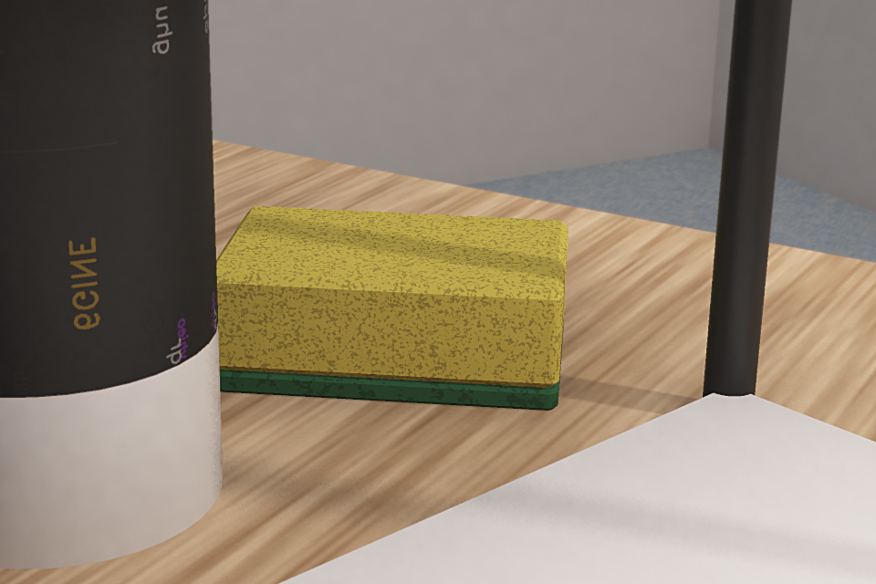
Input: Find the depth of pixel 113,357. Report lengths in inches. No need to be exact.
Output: about 13 in
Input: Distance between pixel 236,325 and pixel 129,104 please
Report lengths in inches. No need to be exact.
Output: about 4 in
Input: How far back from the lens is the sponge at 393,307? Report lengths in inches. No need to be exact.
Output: about 17 in
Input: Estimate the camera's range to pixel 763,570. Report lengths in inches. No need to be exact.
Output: about 13 in
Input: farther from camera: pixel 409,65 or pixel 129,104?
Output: pixel 409,65
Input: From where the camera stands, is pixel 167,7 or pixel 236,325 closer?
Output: pixel 167,7
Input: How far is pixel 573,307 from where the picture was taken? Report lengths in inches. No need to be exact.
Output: about 20 in
